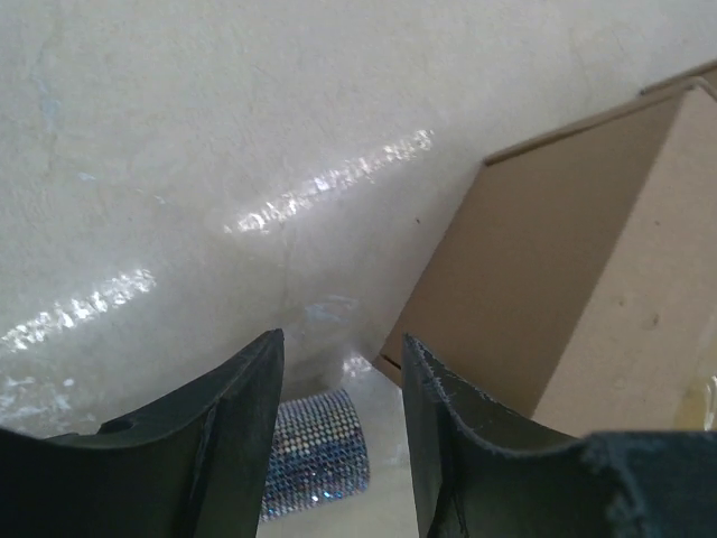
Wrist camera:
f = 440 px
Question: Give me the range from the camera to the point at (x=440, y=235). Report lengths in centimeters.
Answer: about 20.4 cm

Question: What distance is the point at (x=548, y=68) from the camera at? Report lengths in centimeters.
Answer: about 21.6 cm

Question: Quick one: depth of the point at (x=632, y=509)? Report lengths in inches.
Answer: about 1.2 in

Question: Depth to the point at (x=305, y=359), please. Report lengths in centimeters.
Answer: about 18.9 cm

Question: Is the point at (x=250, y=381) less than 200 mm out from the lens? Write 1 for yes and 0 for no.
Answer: 1

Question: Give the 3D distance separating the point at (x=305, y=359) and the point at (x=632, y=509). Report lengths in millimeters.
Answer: about 166 mm

